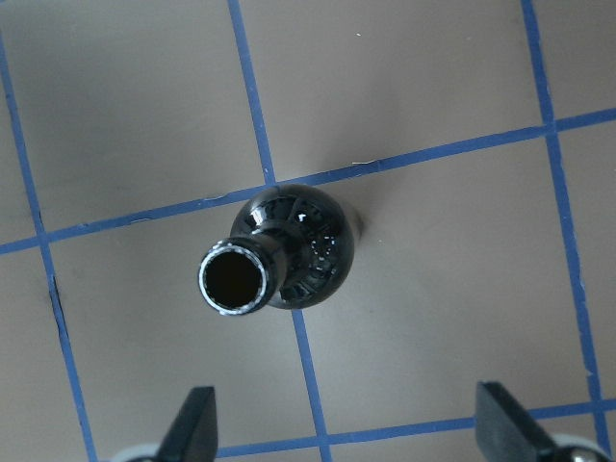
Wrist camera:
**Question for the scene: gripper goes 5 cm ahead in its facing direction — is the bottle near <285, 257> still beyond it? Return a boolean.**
False

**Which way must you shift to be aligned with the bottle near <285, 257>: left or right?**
Left.

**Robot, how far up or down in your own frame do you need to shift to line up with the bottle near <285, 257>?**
4.5 cm up.

